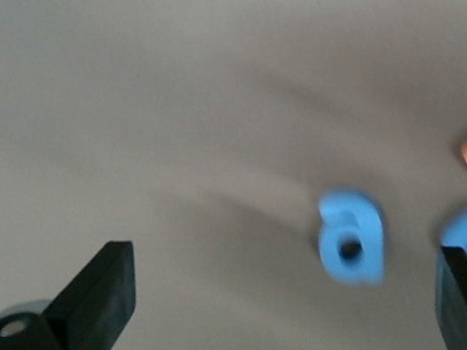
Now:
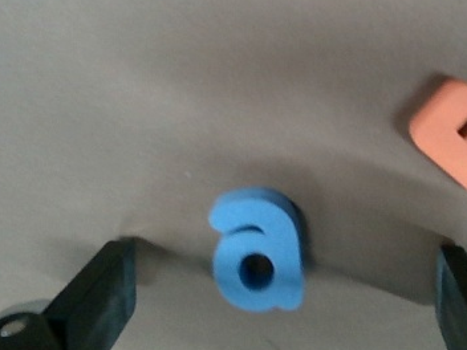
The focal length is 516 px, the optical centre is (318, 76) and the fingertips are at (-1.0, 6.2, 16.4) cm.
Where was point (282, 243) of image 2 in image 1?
[369, 234]
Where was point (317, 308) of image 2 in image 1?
[393, 286]
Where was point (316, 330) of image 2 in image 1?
[391, 304]
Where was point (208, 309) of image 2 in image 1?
[312, 279]
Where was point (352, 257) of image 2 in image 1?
[419, 251]
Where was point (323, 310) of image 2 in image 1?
[397, 288]
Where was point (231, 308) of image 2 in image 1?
[331, 280]
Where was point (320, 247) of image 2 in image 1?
[397, 240]
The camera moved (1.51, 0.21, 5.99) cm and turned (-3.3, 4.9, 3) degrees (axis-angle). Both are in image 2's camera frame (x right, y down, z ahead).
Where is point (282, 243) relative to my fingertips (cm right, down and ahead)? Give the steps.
Same point in image 1: (369, 234)
Lens distortion: small
With the camera's turn undone = (369, 234) rotated by (3.3, -4.9, -3) degrees = (332, 200)
Shift in x = 332 - 282 = 50 px
Pixels from centre = 332 - 318 = 14 px
Depth = (focal length × move right - pixels from centre × move ahead) / shift = (516 × 1.51 - 14 × 5.99) / 50 = (779.16 - 83.86) / 50 = 695.3 / 50 = 13.9 cm
Right of the camera = (x - centre x) × depth / focal length = (282 - 318) × 13.9 / 516 = -1.0 cm
Down from the camera = (y - centre y) × depth / focal length = (243 - 76) × 13.9 / 516 = 4.5 cm
Offset = (right, down, depth) - fingertips = (-1.0, 4.5, 13.9) - (-1.0, 6.2, 16.4) = (0.0, -1.7, -2.5) cm
Between the fingers? no
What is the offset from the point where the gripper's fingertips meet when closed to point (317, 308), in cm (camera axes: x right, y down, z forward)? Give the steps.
Same point in image 1: (393, 286)
Lens distortion: small
With the camera's turn undone = (393, 286) rotated by (3.3, -4.9, -3) degrees = (357, 247)
Shift in y = 247 - 308 = -61 px
Pixels from centre = 247 - 76 = 171 px
Depth = (focal length × move down - pixels from centre × move ahead) / shift = (516 × 0.21 - 171 × 5.99) / (-61) = (108.36 - 1024.29) / (-61) = -915.93 / (-61) = 15.0 cm
Right of the camera = (x - centre x) × depth / focal length = (317 - 318) × 15.0 / 516 = 0.0 cm
Down from the camera = (y - centre y) × depth / focal length = (308 - 76) × 15.0 / 516 = 6.7 cm
Offset = (right, down, depth) - fingertips = (0.0, 6.7, 15.0) - (-1.0, 6.2, 16.4) = (1.0, 0.5, -1.4) cm
Between the fingers? yes
